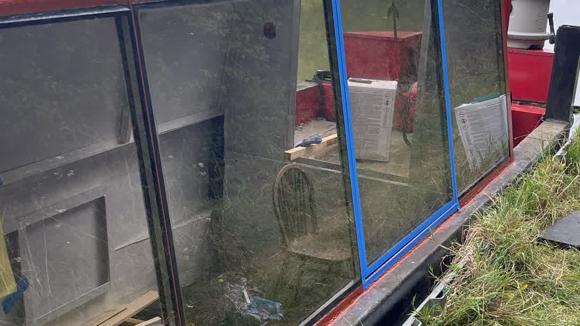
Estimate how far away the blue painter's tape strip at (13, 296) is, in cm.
185.6
